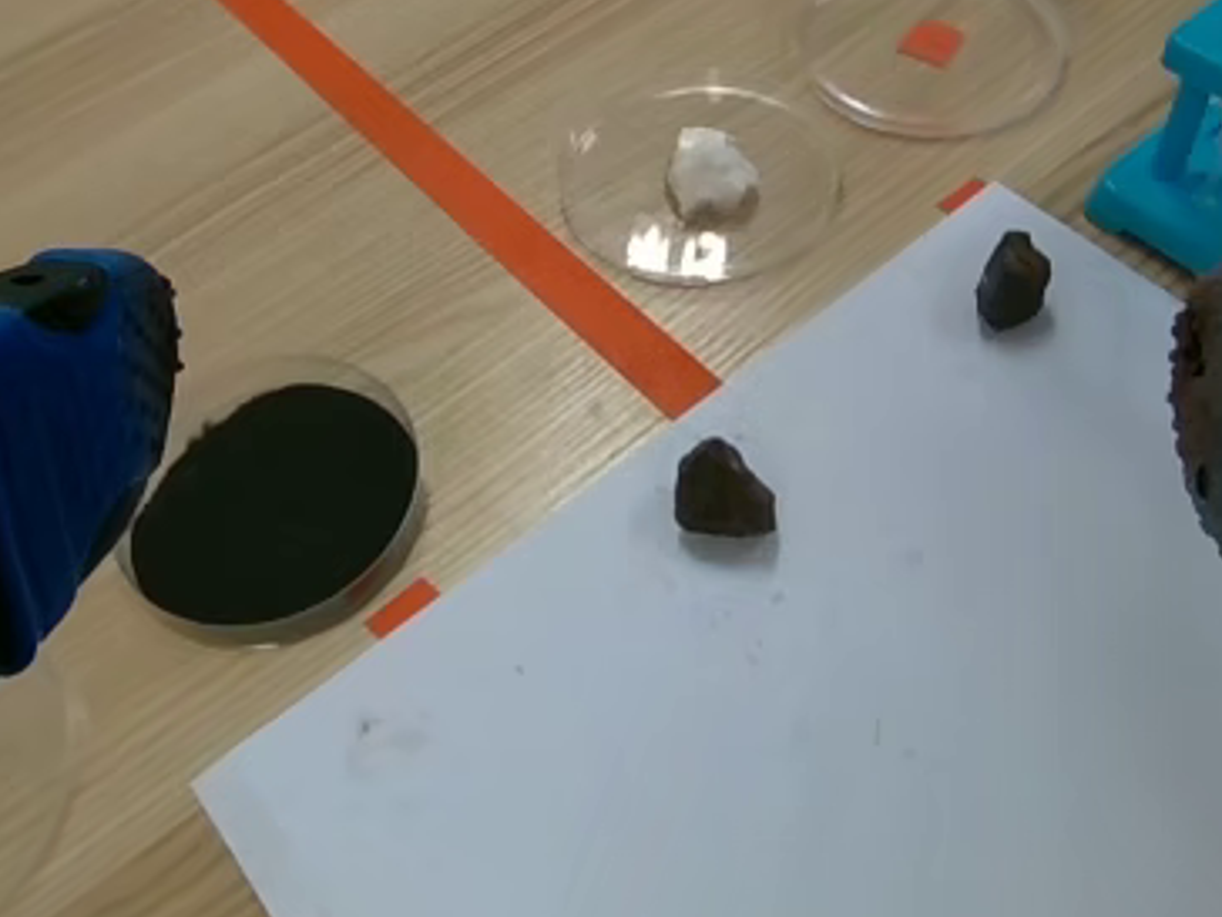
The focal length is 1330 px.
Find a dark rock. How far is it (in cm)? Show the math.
Location: (723, 498)
Edges: (725, 441), (725, 535)
Apparent size = 535 - 441 = 94 px
Actual size: about 2.4 cm
Depth = focal length * actual size / apparent size = 1330 * 2.4 / 94 = 34.0 cm
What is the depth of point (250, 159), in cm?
47.1
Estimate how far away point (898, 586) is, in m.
0.338
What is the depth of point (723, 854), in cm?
30.0
